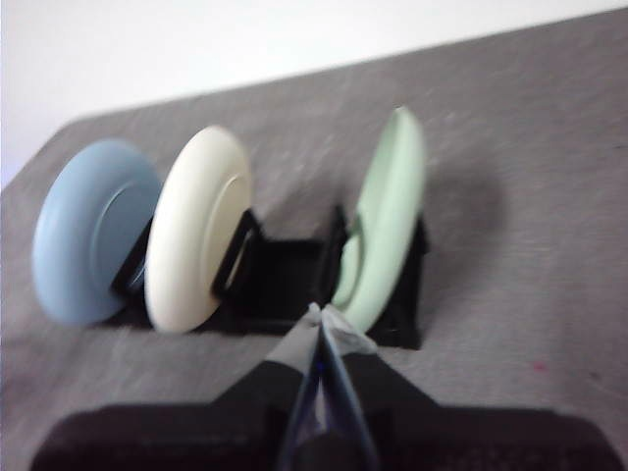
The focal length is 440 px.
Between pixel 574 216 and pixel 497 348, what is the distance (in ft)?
0.509

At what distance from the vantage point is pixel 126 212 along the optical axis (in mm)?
454

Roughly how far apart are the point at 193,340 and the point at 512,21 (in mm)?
627

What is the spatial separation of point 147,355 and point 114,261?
0.110m

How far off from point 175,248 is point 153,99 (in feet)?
2.259

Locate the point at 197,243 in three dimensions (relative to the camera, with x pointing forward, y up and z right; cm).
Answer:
(34.9, -0.8, -9.8)

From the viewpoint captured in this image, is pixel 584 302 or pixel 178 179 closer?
pixel 178 179

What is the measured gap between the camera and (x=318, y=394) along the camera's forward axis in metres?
0.120

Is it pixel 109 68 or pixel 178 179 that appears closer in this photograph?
pixel 178 179

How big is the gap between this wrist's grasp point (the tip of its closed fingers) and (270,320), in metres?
0.324

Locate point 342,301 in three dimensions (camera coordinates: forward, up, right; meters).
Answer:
(0.417, -0.064, 0.020)

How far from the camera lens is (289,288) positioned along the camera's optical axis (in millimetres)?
471

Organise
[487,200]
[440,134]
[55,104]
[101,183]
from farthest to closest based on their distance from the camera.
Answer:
[55,104]
[440,134]
[487,200]
[101,183]

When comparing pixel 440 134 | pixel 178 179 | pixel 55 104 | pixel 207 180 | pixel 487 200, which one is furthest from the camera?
pixel 55 104

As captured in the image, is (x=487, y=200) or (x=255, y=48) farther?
(x=255, y=48)

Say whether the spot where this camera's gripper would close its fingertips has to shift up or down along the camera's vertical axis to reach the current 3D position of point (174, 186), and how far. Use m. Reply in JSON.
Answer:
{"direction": "up", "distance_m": 0.060}

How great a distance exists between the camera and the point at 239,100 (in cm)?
79.6

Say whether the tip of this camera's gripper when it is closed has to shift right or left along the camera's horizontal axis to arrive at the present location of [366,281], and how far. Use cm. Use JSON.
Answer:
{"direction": "right", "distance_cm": 2.8}

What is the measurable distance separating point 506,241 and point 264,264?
254mm

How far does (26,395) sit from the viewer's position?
495mm

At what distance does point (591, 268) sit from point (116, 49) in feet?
2.799

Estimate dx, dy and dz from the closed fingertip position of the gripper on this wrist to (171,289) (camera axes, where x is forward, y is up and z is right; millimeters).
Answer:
(207, -17, -116)

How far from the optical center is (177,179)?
32.7 centimetres

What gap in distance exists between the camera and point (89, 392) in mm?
469

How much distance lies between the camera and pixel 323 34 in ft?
2.413

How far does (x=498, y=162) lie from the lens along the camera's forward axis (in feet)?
1.620

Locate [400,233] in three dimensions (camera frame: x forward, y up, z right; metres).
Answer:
(0.276, 0.001, 0.049)
